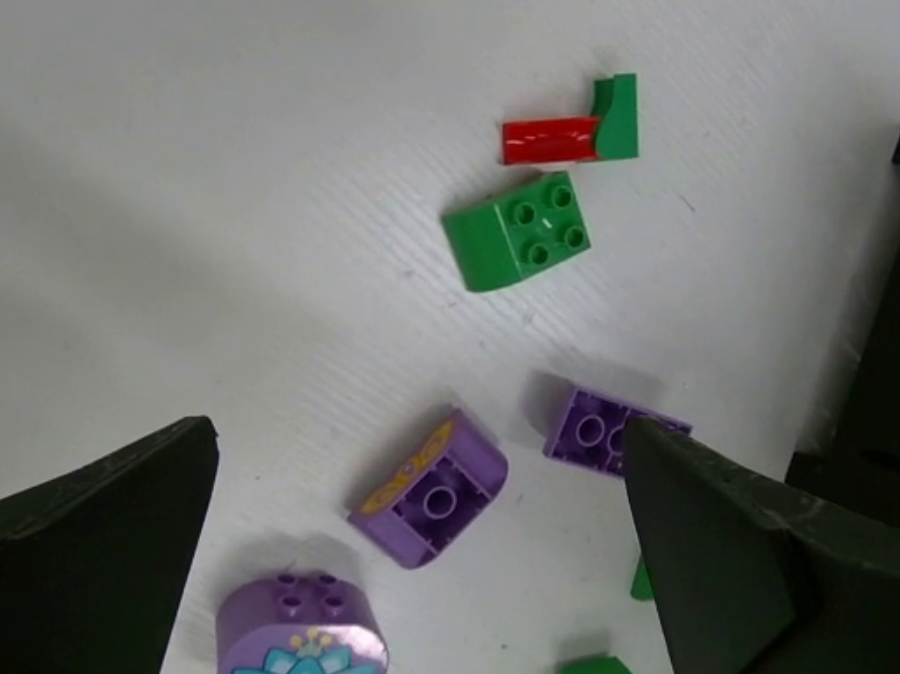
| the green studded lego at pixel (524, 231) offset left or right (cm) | 4 to the right |
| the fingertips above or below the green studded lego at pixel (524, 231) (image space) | below |
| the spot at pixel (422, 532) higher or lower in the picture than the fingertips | lower |
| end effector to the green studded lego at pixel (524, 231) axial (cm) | 11 |
